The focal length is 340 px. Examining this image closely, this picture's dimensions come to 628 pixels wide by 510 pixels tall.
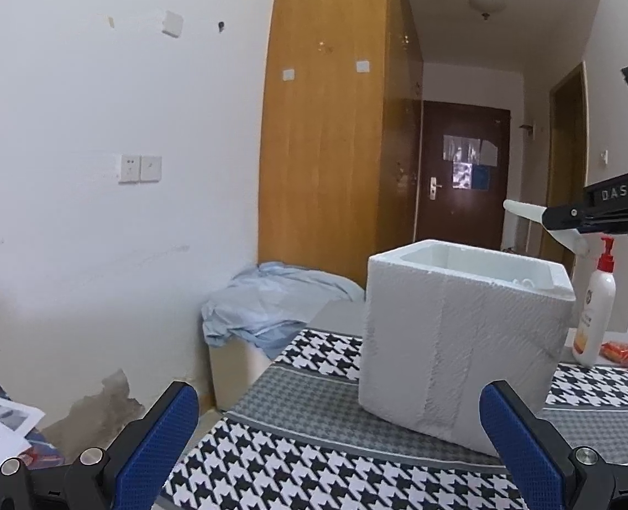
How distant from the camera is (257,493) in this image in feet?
0.704

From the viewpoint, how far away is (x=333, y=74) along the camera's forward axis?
1.425m

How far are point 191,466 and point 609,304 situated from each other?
1.826ft

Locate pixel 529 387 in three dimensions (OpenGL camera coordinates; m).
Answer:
(0.172, -0.103, -0.218)

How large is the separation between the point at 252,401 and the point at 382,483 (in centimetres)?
16.6

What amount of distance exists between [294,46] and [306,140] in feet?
1.674

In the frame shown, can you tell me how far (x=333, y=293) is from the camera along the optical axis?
1.403 metres

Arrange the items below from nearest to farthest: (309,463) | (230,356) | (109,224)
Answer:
(309,463) < (109,224) < (230,356)

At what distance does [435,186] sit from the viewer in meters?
3.715

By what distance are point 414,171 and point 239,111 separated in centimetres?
231.2

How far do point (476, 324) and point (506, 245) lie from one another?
3.911m

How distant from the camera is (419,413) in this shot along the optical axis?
0.280 metres

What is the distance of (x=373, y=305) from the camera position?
0.296 m

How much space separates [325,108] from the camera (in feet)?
4.827

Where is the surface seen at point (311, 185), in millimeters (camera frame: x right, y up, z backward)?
(-14, 324, -1564)

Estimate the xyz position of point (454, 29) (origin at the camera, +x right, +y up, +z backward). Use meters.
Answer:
(1.251, 2.161, -2.487)

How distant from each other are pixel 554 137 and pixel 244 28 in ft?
8.142

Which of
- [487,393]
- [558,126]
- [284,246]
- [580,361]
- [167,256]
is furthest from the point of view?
[558,126]

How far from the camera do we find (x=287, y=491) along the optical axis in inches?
8.62

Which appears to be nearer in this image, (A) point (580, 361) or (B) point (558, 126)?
(A) point (580, 361)

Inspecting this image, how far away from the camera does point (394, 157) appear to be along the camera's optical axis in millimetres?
1829

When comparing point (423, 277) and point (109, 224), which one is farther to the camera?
point (109, 224)

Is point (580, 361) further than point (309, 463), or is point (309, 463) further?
point (580, 361)
